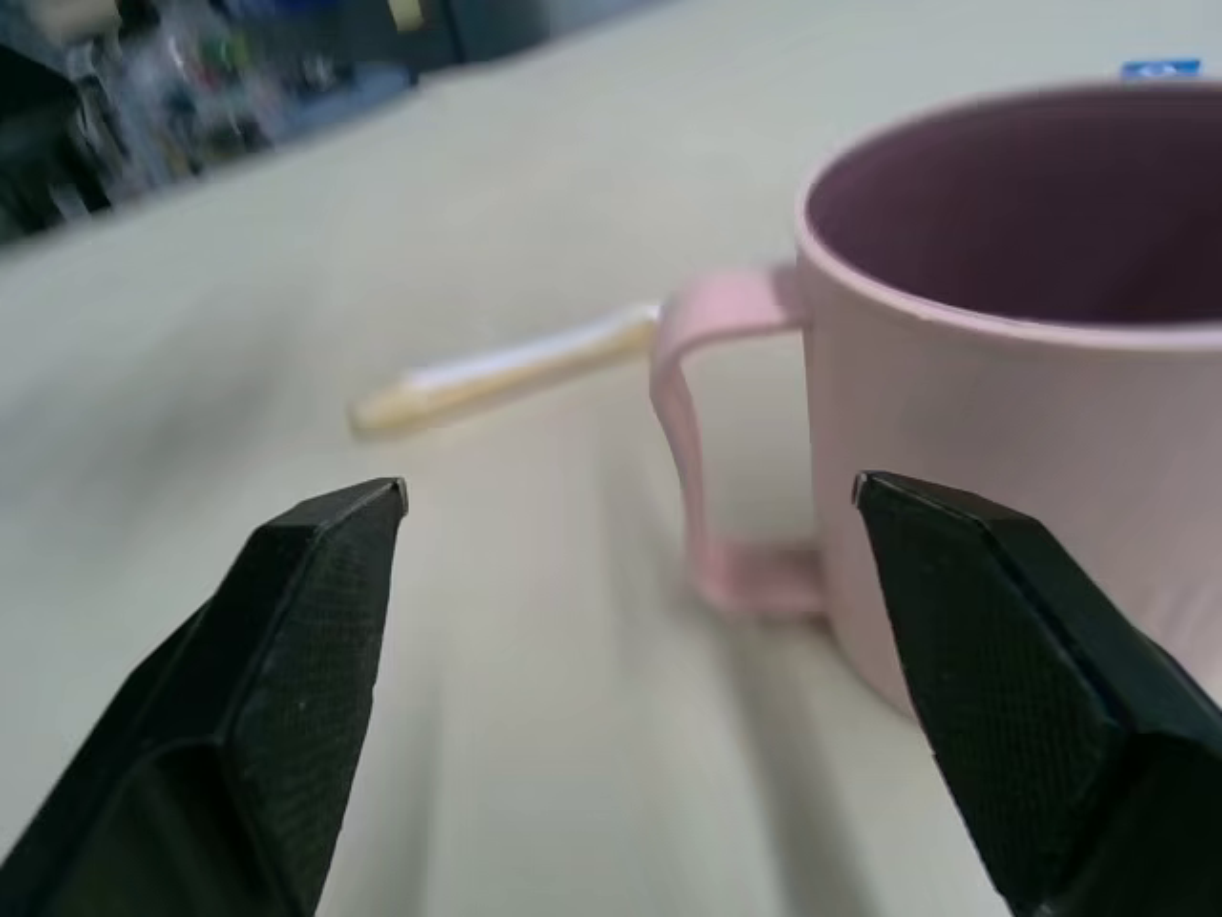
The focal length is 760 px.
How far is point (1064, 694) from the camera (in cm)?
6.1
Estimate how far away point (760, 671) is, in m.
0.17
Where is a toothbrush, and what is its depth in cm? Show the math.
Position in the image: (426, 396)
Endpoints: (500, 349), (515, 394)
Size in the image = √((515 − 500)² + (394 − 349)²) = 47 px
Physical size ≈ 1.8 cm
Distance = focal length × physical size ÷ size in the image = 760 × 1.8 ÷ 47 = 29.1 cm
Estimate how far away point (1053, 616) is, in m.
0.06
